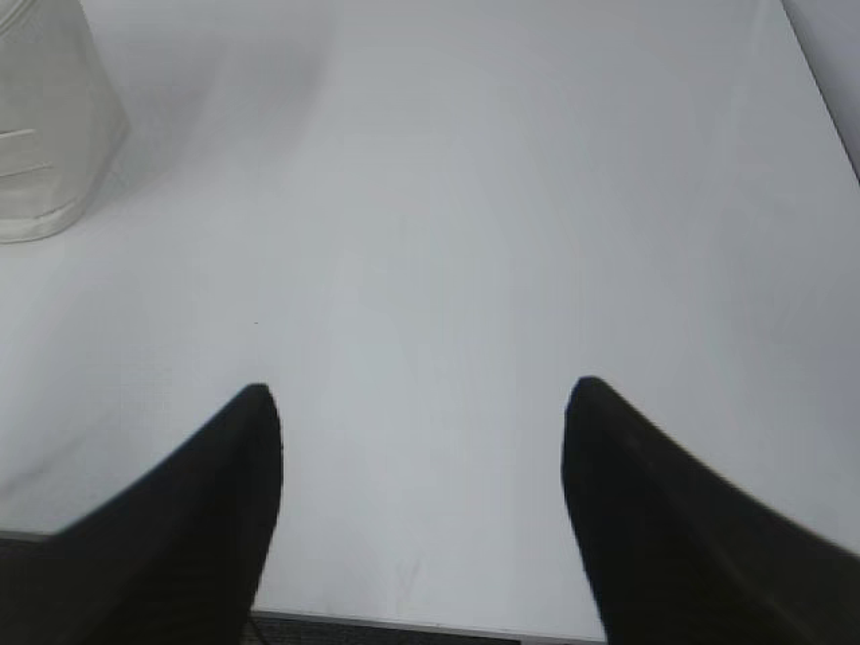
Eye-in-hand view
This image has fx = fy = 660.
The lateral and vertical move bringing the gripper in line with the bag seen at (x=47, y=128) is 8.3 inches to the left and 0.2 inches up.
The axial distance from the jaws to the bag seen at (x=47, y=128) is 11.5 inches.
